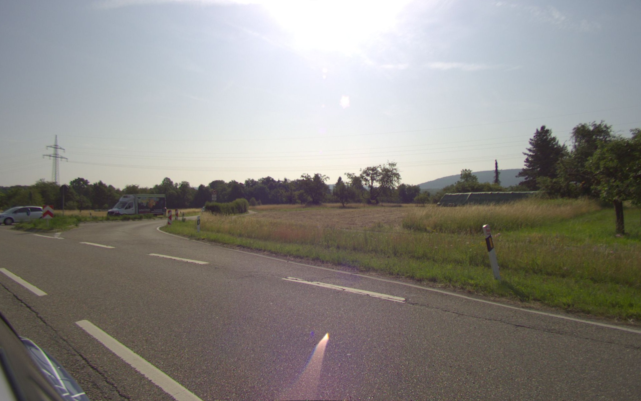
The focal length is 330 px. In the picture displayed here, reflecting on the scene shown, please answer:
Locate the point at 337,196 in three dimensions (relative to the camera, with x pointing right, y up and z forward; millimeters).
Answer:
(4336, 600, 66856)

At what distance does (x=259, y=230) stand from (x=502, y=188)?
77486 millimetres

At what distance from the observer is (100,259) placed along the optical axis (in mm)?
9027

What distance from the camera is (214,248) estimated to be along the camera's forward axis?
1189cm

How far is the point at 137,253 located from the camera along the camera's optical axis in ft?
33.9

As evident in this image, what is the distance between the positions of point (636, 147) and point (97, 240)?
71.9ft

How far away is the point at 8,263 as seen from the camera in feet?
28.3

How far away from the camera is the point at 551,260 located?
7272 millimetres

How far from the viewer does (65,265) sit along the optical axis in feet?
26.9

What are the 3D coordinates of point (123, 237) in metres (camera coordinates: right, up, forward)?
(-9.64, -1.84, 16.74)

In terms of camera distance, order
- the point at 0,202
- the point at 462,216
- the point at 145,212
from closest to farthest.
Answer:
1. the point at 462,216
2. the point at 145,212
3. the point at 0,202

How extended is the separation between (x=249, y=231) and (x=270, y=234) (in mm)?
2014

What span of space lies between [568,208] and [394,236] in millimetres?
18676

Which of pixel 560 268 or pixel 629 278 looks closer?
pixel 629 278

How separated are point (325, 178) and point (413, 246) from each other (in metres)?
63.7

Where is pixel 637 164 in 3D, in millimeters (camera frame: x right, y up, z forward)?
(13386, 1406, 13835)

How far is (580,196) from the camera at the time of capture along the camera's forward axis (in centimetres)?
3113

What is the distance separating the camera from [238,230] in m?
16.8

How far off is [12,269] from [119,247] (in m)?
3.92

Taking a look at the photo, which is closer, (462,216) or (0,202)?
(462,216)

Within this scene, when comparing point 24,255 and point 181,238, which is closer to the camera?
point 24,255

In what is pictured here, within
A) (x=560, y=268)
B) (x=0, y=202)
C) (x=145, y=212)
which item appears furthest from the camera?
(x=0, y=202)

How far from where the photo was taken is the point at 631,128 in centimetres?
1427
